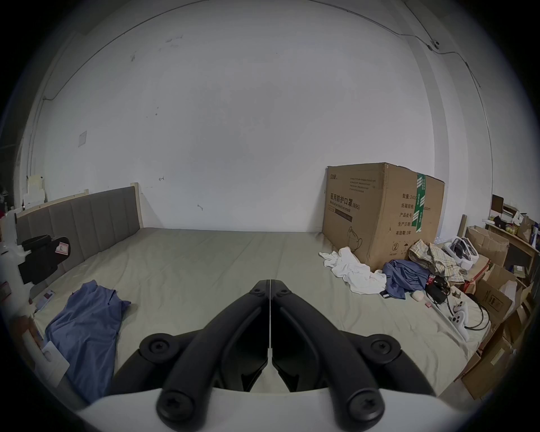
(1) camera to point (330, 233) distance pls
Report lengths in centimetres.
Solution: 104.8
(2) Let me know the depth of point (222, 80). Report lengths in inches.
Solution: 34.6
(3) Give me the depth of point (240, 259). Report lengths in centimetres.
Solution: 74.9
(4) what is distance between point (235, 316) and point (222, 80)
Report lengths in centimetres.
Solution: 138.3
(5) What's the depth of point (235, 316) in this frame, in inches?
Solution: 2.6
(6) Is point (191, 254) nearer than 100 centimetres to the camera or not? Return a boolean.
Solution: true
